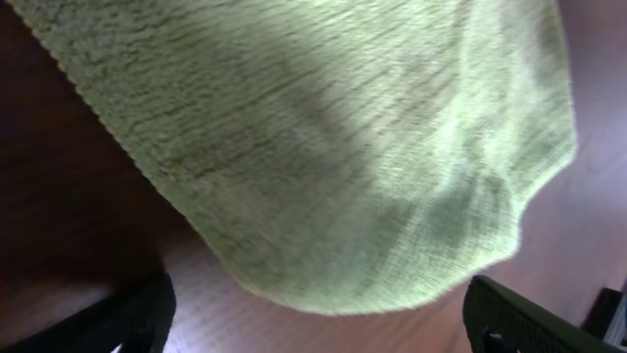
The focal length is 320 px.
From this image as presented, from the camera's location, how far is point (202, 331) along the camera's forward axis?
0.10 metres

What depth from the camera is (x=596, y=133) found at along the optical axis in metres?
0.35

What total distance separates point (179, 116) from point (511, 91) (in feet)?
0.70

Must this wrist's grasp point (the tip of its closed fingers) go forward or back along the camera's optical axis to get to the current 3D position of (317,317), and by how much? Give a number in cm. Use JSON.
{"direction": "forward", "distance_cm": 3.9}

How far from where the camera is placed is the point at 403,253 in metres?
0.12

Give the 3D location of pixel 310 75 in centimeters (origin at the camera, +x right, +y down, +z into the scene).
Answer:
(-0.2, -3.9, 12.1)

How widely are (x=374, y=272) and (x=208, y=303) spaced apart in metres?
0.06

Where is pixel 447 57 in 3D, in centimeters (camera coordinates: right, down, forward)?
(7.0, -6.4, 16.9)

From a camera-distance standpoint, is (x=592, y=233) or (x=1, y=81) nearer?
(x=1, y=81)

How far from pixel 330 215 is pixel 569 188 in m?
0.31

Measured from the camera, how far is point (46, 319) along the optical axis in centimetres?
8.1

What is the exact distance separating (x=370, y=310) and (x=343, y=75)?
3.59 inches

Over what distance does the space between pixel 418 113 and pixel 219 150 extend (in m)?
0.10

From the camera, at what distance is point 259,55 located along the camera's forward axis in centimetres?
10.9

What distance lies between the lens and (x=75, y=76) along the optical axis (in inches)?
3.16

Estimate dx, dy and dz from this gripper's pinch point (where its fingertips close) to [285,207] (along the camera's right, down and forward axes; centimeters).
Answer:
(-1.0, -2.3, 1.5)

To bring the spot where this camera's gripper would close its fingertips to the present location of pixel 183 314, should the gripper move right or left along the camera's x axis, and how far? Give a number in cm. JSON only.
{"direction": "left", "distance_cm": 4.1}

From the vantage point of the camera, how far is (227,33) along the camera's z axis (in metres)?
0.10

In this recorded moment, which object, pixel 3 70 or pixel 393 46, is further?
pixel 393 46

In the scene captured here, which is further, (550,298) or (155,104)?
(550,298)

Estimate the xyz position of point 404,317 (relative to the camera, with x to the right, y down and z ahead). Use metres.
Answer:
(0.047, 0.075, 0.170)

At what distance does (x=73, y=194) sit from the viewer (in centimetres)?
8.2

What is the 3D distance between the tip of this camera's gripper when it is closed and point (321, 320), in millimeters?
49

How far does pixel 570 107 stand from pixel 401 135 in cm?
18.2

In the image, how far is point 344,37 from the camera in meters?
0.13

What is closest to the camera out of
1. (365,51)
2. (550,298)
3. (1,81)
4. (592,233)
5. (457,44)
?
(1,81)

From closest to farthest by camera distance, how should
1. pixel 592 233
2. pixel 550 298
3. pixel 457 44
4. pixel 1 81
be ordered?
1. pixel 1 81
2. pixel 457 44
3. pixel 550 298
4. pixel 592 233
